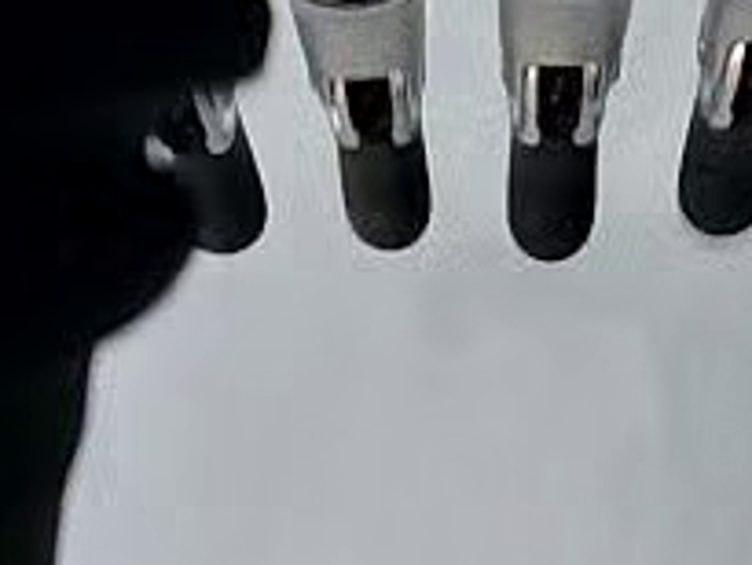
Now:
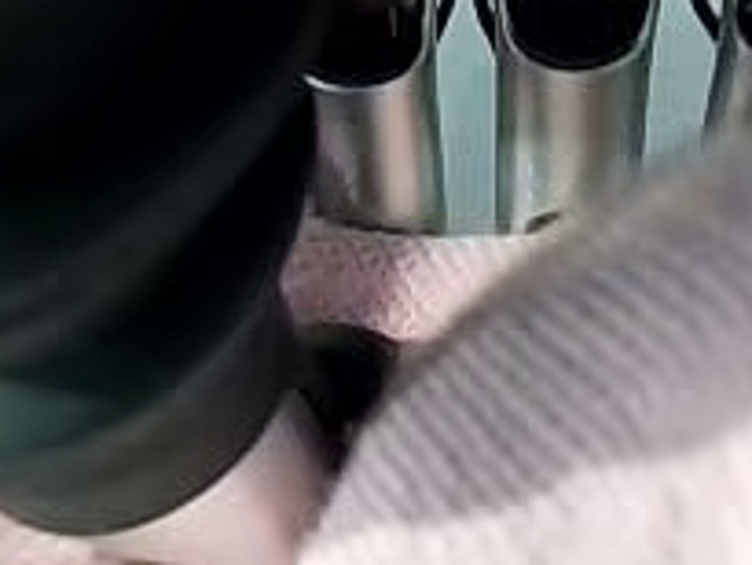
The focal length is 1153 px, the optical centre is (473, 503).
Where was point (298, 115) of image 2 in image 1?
on the gripper
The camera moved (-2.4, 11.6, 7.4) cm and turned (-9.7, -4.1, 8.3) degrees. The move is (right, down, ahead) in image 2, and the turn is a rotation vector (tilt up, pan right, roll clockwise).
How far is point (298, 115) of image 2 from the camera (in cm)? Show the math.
Match in image 1: it moves with the camera, so can't triangulate
Depth ≈ 8.8 cm
